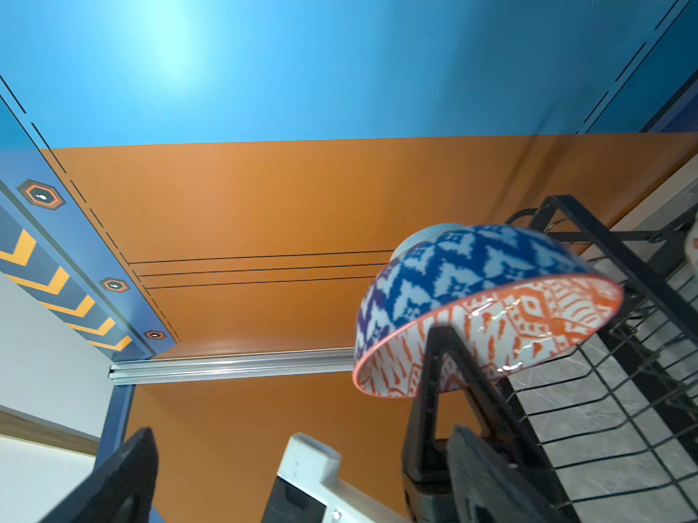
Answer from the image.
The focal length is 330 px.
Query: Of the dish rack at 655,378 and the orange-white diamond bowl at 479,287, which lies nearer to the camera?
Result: The orange-white diamond bowl.
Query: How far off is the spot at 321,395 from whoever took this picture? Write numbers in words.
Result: Thirty-three inches.
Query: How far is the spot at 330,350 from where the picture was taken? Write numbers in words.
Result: Thirty-four inches.
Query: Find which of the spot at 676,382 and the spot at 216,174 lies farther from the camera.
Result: The spot at 676,382.
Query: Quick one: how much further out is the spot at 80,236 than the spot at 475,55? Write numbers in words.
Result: Three inches.
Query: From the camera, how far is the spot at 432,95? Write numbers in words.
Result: Fourteen inches.
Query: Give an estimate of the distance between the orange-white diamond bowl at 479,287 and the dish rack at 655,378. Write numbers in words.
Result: Eighteen inches.
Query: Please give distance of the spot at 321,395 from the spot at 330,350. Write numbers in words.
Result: Four inches.
